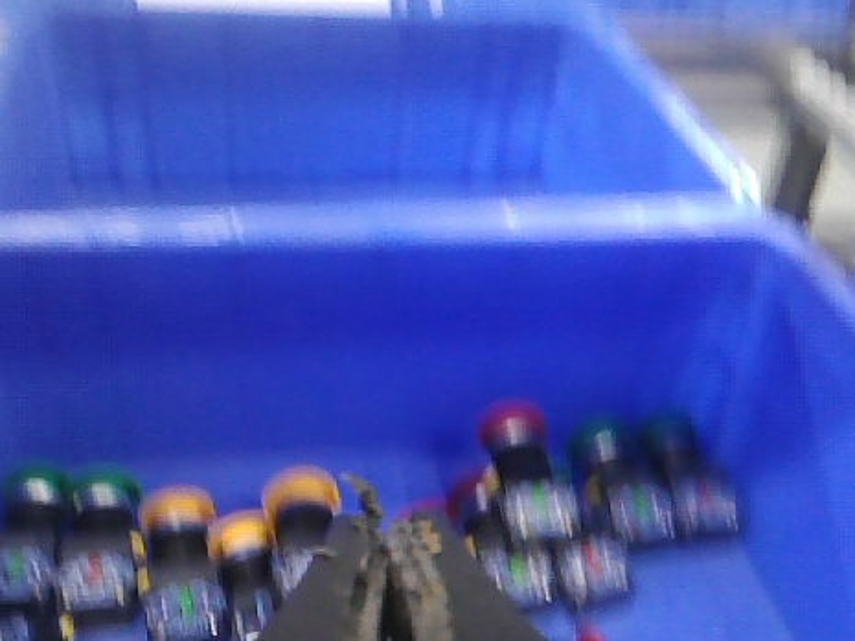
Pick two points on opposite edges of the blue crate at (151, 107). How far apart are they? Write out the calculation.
True size ≈ 14.3 cm
Edge pixels: (333, 18), (338, 198)
Size in the image = √((338 - 333)² + (198 - 18)²) = 180 px
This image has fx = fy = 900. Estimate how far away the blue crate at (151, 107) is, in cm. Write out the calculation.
Distance = focal length · true size / size in the image = 900 · 14.3 / 180 = 71.5 cm
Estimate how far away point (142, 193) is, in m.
0.735
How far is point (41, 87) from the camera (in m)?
0.621
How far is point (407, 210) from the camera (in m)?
0.761
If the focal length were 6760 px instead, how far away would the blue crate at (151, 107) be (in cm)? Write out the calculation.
Distance = focal length · true size / size in the image = 6760 · 14.3 / 180 = 537.0 cm
